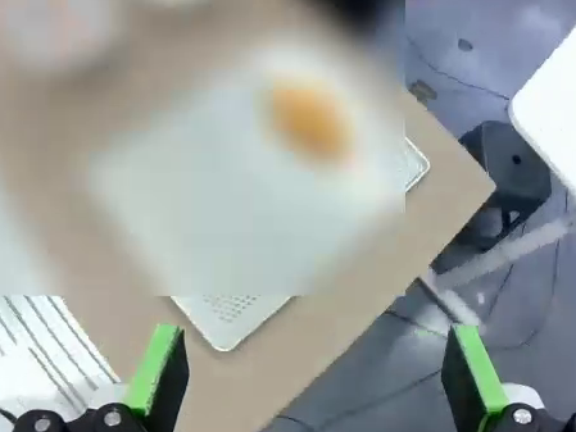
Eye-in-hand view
The distance from the camera to the surface at 18,405 comes out to 20.8 in.
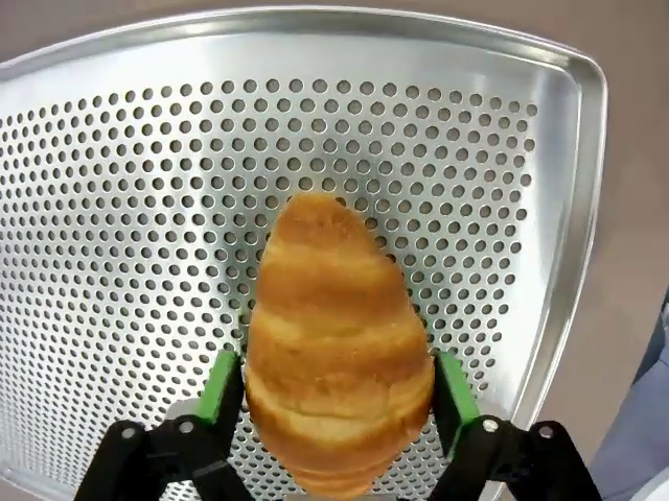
The distance from the camera to the surface at 330,318 comes out to 4.3 in.
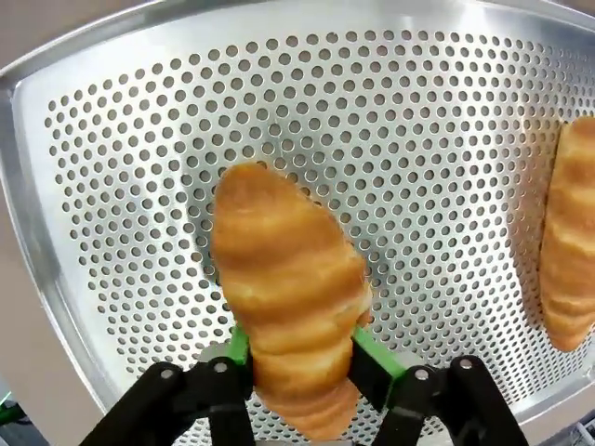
The distance from the camera to the surface at 363,204 comes out to 5.7 in.
